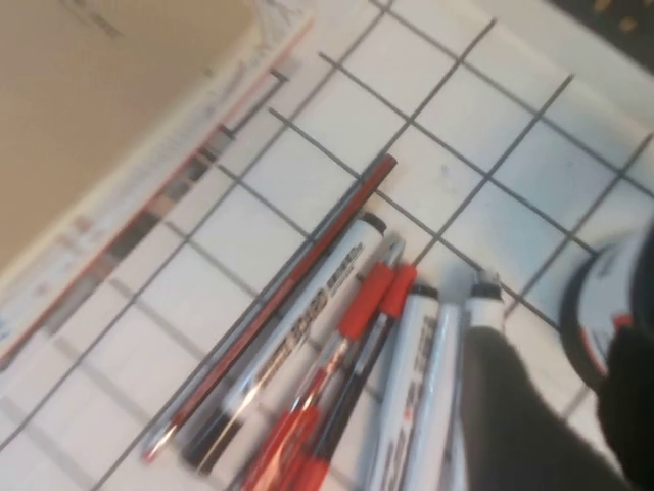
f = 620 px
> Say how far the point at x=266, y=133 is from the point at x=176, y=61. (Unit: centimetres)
about 5.5 centimetres
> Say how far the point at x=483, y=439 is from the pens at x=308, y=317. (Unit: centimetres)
about 20.8 centimetres
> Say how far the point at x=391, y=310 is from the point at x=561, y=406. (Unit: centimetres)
about 8.8 centimetres
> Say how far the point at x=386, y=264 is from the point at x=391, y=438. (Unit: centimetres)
about 7.9 centimetres
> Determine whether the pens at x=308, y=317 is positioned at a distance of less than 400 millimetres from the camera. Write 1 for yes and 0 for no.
1
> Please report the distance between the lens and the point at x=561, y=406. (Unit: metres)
about 0.283 metres
